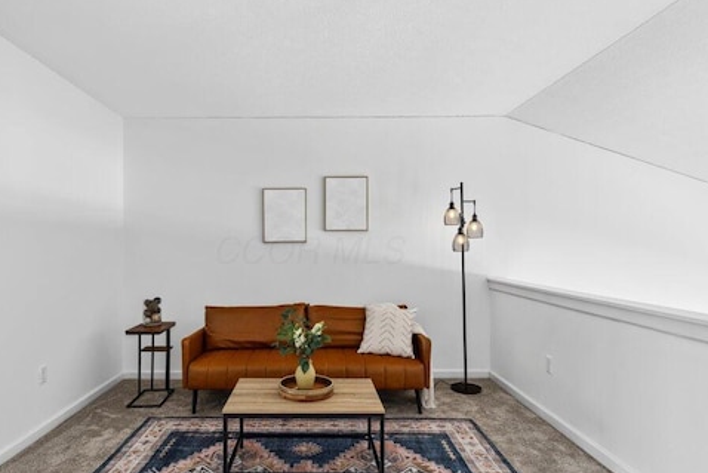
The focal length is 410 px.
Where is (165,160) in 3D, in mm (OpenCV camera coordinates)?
(-1995, -792, 4123)

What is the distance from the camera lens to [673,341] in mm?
2293

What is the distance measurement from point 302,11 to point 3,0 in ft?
5.48

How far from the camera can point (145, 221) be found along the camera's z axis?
407cm

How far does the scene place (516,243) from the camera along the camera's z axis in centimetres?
447

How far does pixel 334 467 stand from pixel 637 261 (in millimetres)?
4016

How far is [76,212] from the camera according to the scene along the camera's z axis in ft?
10.6

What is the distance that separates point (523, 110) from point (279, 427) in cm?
372

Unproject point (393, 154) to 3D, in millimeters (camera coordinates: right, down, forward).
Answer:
(383, -843, 4360)

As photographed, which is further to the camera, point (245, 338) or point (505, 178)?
point (505, 178)

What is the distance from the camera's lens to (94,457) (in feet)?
8.10

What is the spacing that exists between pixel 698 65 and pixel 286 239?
3.41 m

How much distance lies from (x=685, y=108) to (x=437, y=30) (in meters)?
2.27

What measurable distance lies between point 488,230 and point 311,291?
6.37 ft

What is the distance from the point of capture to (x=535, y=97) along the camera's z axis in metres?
3.98

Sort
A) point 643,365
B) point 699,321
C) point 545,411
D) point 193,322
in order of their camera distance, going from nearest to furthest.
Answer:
point 699,321, point 643,365, point 545,411, point 193,322

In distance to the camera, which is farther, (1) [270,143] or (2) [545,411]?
(1) [270,143]

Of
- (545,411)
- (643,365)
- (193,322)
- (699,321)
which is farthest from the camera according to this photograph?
(193,322)

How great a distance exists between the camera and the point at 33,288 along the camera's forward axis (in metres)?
2.69

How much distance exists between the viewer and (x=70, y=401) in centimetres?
307

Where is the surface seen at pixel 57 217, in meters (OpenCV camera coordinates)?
(-2.34, -0.15, 2.98)

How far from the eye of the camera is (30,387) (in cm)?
261
